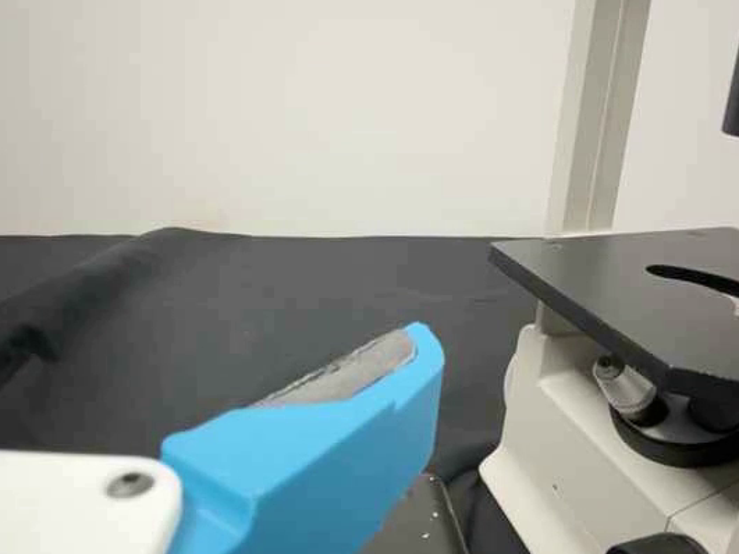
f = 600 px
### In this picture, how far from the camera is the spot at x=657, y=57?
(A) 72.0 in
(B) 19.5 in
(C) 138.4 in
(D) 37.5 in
D

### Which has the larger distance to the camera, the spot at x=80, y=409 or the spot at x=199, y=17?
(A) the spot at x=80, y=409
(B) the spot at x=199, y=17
B

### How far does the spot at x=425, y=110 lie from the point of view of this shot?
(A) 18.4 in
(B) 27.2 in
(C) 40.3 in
C

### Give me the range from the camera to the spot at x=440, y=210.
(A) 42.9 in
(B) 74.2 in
A

